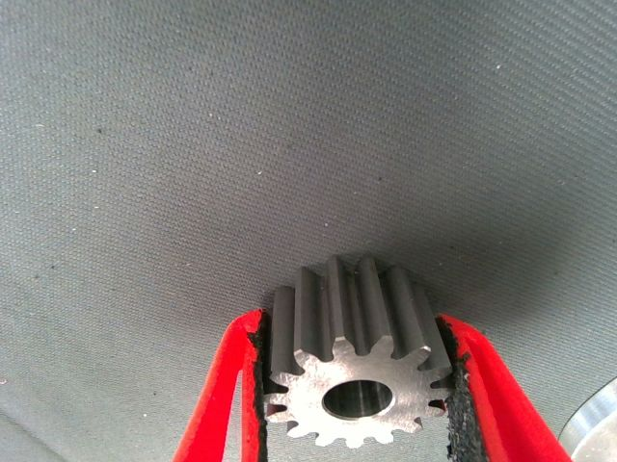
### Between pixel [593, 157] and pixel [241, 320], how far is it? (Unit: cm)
8.3cm

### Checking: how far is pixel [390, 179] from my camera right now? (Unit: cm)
7.7cm

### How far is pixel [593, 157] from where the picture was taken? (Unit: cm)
7.5cm

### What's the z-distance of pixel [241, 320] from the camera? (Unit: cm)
8.8cm

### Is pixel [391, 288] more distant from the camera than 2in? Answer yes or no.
yes

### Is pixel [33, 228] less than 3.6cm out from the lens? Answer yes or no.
no

